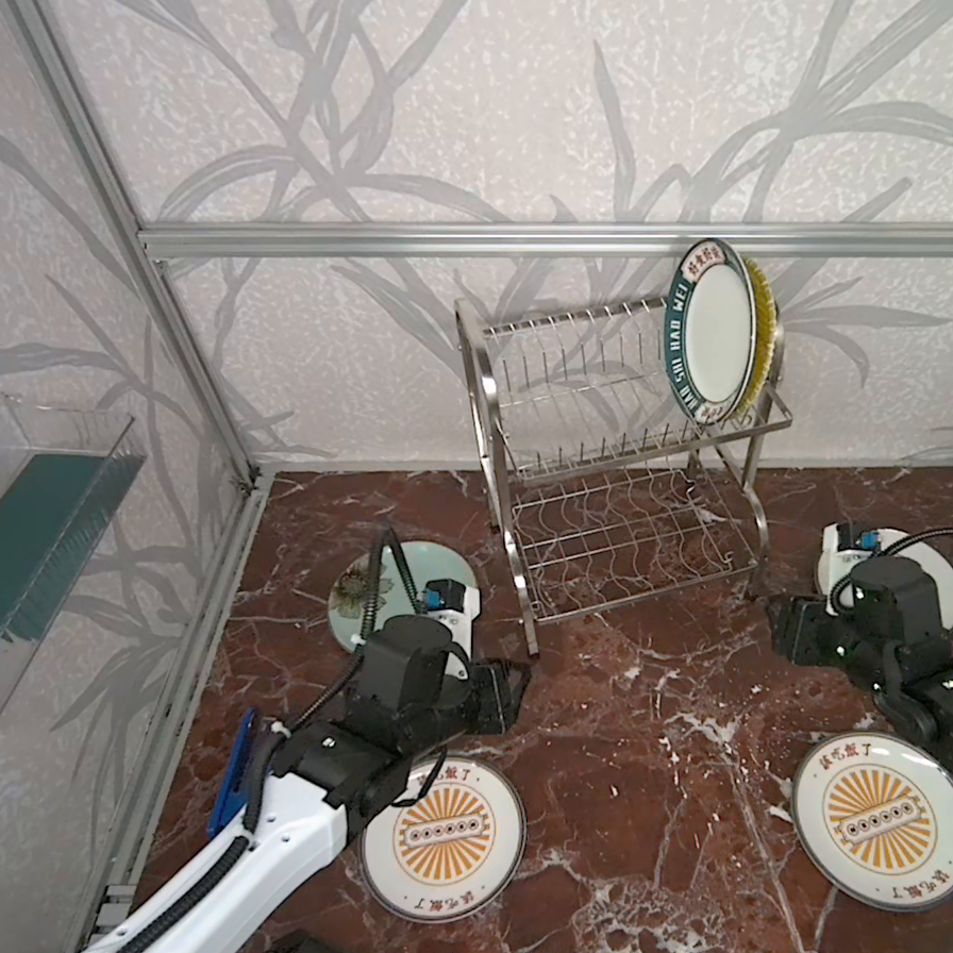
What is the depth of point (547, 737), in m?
0.951
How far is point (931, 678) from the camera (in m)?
0.620
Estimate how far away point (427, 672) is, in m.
0.625
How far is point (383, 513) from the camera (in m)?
1.188
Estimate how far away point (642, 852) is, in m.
0.864
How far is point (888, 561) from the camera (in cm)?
67.6
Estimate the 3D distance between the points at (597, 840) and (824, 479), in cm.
67.4
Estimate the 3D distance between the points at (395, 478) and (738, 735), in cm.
65.4
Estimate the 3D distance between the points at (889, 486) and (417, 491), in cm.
73.7
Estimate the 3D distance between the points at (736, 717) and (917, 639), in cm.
37.0
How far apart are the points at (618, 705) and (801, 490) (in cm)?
47.7
